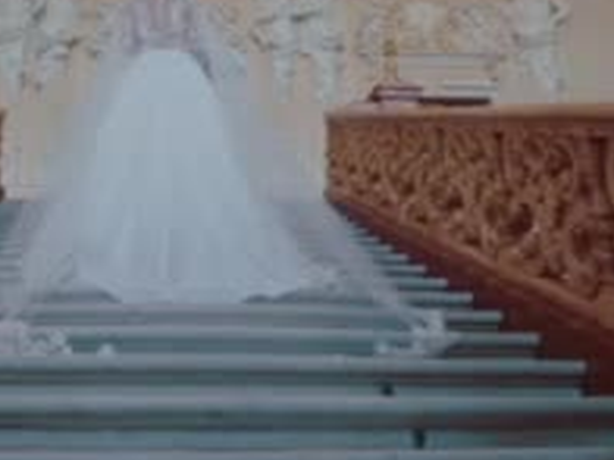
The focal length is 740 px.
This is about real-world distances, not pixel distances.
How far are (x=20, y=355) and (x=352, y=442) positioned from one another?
1.09 m

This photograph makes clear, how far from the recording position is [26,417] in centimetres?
187

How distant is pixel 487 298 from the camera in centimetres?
328

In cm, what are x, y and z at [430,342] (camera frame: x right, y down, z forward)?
(40, 38, 268)

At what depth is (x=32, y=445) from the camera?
1836mm

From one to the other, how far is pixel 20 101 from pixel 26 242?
7.09m

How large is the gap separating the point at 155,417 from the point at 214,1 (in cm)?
929

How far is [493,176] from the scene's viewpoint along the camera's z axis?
3350 millimetres

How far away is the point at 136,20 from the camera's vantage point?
5.25m

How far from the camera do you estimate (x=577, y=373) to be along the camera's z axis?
2473 millimetres

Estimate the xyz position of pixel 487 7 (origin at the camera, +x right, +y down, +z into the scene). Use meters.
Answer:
(2.55, -3.33, 11.34)

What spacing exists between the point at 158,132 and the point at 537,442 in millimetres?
2472

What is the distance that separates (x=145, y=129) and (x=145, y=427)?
226cm

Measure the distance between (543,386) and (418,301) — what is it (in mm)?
969

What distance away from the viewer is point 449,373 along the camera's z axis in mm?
2421

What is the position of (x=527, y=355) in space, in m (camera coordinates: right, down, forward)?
(0.74, 0.43, 2.77)

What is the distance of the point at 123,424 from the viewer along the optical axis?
191cm

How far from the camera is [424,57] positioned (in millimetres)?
10924
